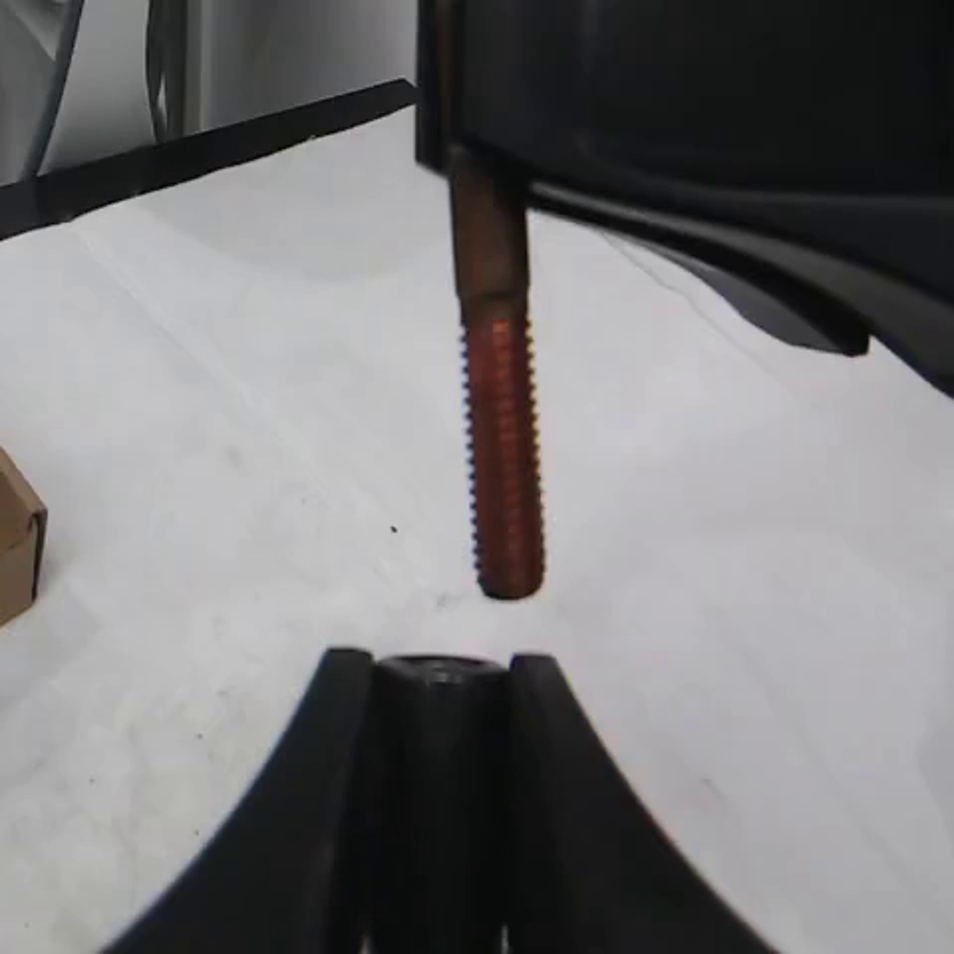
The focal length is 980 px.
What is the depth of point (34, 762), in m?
0.301
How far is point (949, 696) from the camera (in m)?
0.428
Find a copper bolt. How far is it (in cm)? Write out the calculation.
Pixel: (489, 209)
Endpoints: (484, 163), (516, 599)
Span in the image = sqrt((516 - 484)^2 + (599 - 163)^2) = 437 px
Physical span ≈ 4.5 cm
Depth = focal length * physical span / span in the image = 980 * 4.5 / 437 = 10.1 cm
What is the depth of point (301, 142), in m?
0.648
